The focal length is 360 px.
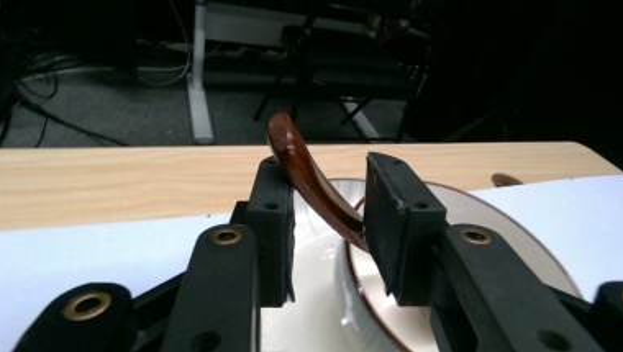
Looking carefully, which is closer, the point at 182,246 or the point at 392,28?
the point at 182,246

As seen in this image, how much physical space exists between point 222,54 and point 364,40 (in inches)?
37.87

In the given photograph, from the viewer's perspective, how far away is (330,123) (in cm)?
165.5

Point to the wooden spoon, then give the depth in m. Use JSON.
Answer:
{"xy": [312, 184], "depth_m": 0.098}

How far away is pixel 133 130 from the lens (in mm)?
1339

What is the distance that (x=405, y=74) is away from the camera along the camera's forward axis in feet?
3.78

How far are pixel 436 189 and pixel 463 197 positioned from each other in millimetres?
15

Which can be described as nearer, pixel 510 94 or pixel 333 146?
pixel 333 146

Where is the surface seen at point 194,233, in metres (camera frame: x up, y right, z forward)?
(-0.037, -0.076, 0.228)

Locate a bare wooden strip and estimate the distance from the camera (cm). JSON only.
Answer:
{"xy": [123, 179], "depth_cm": 27.7}

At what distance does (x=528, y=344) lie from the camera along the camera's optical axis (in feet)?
0.16

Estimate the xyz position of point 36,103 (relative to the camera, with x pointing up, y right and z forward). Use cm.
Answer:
(27.0, -102.8, 131.2)

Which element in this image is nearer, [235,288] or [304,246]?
[235,288]

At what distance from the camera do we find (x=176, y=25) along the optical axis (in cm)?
168.1

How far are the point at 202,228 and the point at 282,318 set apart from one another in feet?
0.27

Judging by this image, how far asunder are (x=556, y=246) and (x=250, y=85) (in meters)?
1.63

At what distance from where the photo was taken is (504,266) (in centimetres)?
6.5

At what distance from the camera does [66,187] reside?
0.26 metres

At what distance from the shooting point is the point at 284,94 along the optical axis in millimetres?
1749
